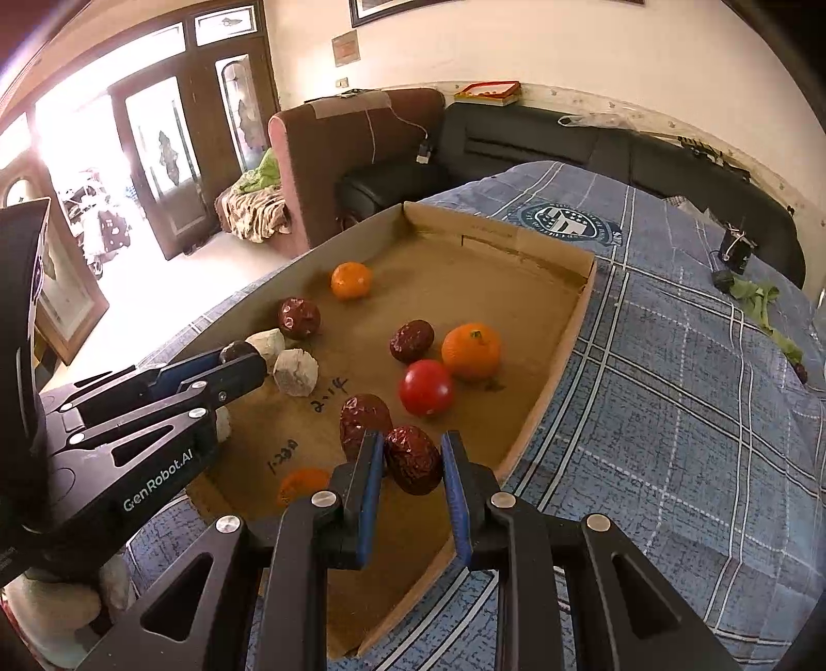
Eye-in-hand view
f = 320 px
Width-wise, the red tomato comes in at 3 cm.
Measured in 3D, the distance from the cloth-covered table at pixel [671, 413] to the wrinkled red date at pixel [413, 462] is 18 cm.
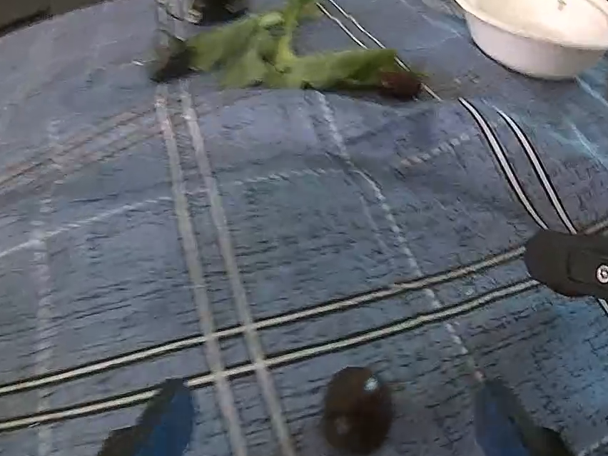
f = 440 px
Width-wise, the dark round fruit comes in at 2 cm.
